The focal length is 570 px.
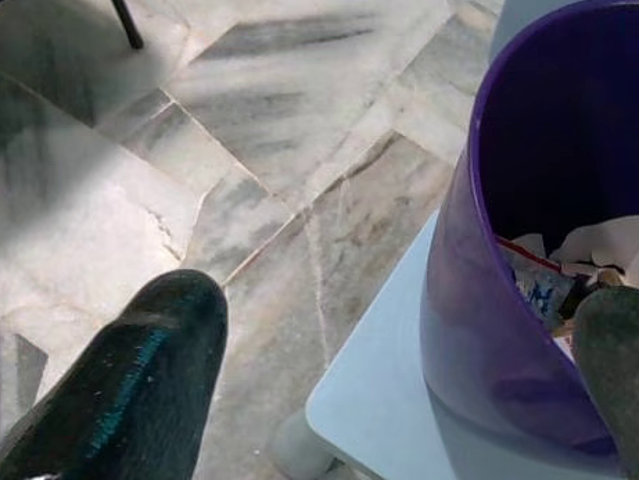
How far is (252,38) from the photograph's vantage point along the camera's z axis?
1.056 m

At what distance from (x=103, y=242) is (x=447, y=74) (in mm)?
664

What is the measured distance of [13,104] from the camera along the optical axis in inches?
37.78

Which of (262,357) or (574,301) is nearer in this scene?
(574,301)

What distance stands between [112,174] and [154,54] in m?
0.251

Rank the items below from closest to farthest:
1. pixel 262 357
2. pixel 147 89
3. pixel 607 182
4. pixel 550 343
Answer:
pixel 550 343 < pixel 607 182 < pixel 262 357 < pixel 147 89

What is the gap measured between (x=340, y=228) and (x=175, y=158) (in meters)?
0.289

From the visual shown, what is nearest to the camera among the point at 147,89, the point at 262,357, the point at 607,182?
the point at 607,182

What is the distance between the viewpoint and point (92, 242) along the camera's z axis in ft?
2.812

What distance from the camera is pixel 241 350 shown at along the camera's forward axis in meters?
0.788

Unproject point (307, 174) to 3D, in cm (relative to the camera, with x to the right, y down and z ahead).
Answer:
(-1.9, -10.7, 92.9)

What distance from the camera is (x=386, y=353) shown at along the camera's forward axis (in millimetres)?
511

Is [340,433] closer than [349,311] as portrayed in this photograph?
Yes

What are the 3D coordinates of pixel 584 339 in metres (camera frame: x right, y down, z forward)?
(0.049, 0.018, 0.101)

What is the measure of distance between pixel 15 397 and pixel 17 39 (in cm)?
62.3

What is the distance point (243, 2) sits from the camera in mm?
1097

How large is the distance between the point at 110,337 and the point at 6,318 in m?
0.830

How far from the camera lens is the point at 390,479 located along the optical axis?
0.460 metres

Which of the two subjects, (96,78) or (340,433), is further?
(96,78)

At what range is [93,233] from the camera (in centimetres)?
86.3

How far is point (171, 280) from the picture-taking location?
9.7 cm

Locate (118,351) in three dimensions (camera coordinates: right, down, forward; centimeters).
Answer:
(-2.5, 1.4, 7.3)

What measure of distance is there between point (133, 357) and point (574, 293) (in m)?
0.466
